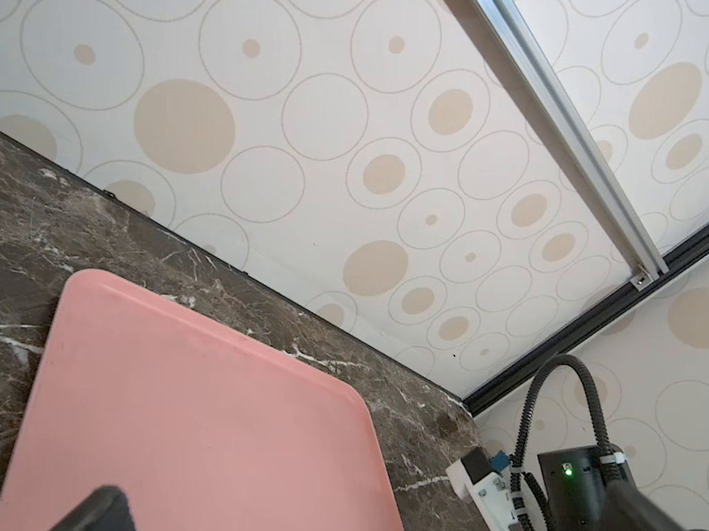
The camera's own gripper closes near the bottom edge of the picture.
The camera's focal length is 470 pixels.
**Question:** Tell me whether the jaws would still fall short of the pink tray @ 173,410 once pushed 55 centimeters along their axis.
**Answer:** Nope.

**Question:** In image terms, is the pink tray @ 173,410 left of the end effector?
**Answer:** Yep.

